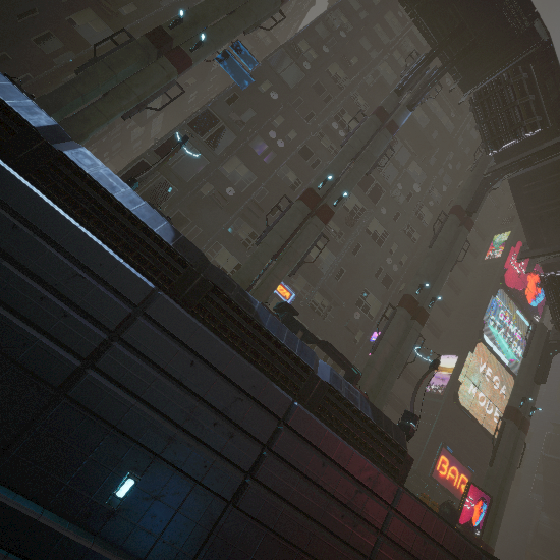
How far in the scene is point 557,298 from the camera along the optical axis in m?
23.0

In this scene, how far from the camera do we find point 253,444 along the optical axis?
1071 centimetres

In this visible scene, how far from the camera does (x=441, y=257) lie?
22.3 meters

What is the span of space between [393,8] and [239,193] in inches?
1169

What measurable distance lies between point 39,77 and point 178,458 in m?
22.5

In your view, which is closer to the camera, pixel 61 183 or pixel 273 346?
pixel 61 183

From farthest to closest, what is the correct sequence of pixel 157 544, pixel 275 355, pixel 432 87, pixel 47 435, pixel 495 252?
pixel 495 252
pixel 432 87
pixel 275 355
pixel 157 544
pixel 47 435

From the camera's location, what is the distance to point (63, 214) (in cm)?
942

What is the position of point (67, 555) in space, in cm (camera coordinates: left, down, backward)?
(528, 687, -837)

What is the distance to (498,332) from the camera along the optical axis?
3272 centimetres

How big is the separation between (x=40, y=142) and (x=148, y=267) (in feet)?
15.3

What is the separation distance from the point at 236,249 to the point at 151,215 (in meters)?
12.1

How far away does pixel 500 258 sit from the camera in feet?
118

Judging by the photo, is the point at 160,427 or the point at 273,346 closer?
the point at 160,427

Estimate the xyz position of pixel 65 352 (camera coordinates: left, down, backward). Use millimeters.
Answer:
(5744, 1958, -9018)

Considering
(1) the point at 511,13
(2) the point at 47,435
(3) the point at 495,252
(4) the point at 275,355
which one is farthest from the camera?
(3) the point at 495,252

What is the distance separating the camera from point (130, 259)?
10514 mm

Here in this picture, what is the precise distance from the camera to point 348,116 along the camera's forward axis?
29909mm

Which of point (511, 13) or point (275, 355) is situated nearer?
point (275, 355)

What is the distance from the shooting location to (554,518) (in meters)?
40.9

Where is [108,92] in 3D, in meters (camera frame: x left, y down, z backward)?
(7.49, -8.24, -14.62)

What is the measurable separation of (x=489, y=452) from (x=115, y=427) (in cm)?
3425

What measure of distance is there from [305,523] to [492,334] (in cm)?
2983
